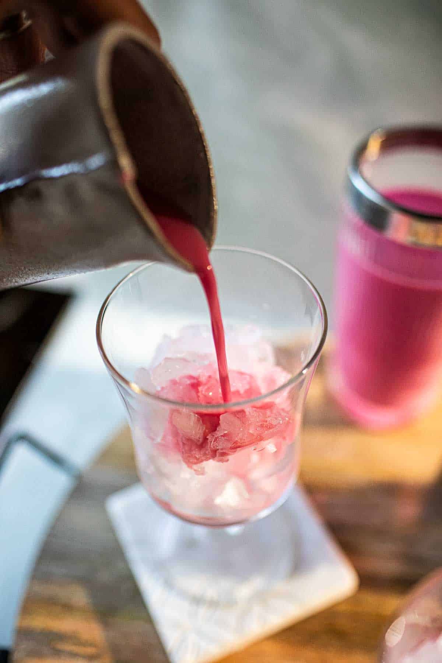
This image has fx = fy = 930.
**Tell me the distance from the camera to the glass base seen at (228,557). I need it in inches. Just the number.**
15.8

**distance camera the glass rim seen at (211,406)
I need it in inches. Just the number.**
11.8

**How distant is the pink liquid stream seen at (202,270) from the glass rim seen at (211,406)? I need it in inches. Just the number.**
1.8

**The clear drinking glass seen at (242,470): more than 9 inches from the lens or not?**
Yep.

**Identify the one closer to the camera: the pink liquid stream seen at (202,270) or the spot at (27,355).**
pink liquid stream seen at (202,270)

